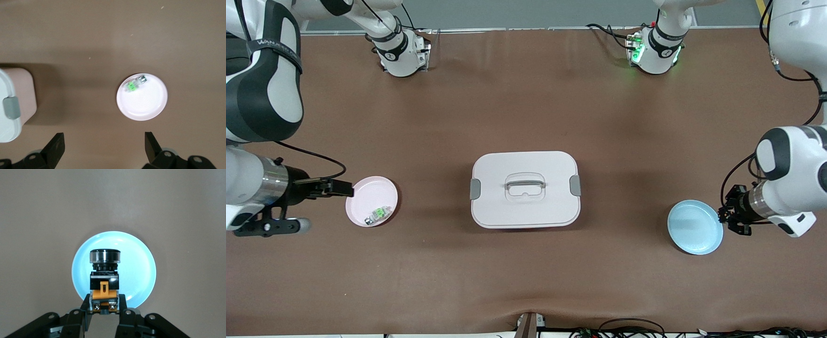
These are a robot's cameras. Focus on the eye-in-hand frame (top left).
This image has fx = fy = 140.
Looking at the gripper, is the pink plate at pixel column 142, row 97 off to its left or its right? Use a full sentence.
Measured against the claw, the pink plate at pixel column 142, row 97 lies right.
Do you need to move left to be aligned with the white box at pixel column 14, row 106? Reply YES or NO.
YES
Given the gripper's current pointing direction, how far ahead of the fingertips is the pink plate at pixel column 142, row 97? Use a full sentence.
Along where the gripper points, the separation between its tips and the pink plate at pixel column 142, row 97 is 35 cm.
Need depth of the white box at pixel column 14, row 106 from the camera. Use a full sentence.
The picture puts the white box at pixel column 14, row 106 at a depth of 38 cm.
